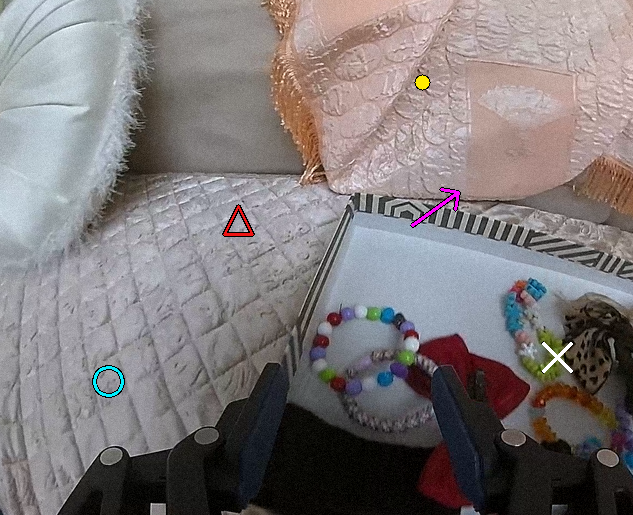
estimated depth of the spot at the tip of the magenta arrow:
12 inches
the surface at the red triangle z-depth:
12 inches
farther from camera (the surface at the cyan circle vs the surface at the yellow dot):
the surface at the yellow dot
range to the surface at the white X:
7 inches
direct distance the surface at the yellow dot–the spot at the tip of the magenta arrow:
4 inches
